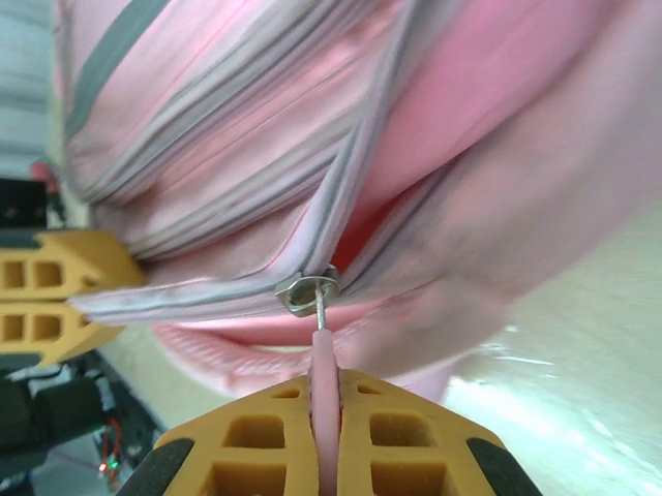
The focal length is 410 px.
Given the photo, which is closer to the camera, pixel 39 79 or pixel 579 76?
pixel 579 76

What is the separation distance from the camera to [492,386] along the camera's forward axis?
0.189 meters

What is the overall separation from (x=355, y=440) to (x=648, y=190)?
5.88 inches

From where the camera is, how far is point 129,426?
43.8cm

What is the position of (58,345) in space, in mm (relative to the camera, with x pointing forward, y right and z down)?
(160, -107, 40)

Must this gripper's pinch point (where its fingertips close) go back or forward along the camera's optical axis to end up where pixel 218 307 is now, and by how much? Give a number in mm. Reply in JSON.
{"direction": "forward", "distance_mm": 31}

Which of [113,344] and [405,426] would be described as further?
[113,344]

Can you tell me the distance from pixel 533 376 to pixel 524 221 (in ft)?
0.228

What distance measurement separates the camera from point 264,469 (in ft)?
0.196

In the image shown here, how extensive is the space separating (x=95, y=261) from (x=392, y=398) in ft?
0.451

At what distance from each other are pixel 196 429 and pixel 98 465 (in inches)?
22.04

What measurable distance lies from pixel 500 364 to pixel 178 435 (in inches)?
6.34

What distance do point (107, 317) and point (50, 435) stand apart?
0.360m

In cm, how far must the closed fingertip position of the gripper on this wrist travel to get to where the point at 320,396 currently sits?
2.3

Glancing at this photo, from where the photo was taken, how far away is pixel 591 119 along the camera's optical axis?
14.5cm

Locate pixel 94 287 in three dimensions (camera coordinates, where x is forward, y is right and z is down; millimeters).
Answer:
(160, -92, 17)

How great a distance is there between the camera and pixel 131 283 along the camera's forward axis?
17.0 cm

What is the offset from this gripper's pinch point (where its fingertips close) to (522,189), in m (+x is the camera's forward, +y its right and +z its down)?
(0.065, 0.075, -0.056)

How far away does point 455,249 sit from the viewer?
0.166m

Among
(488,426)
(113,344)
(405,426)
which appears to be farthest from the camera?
(113,344)

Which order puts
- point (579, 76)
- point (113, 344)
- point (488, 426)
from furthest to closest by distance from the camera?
point (113, 344) → point (488, 426) → point (579, 76)

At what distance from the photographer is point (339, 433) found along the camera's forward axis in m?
0.067

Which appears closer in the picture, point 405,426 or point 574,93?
point 405,426

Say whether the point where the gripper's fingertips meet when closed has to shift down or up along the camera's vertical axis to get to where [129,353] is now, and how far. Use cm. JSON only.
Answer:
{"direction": "down", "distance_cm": 8.3}

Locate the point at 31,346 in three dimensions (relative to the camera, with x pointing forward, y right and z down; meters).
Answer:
(0.158, -0.117, 0.040)

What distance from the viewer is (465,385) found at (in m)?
0.197

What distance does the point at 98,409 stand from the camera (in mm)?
445
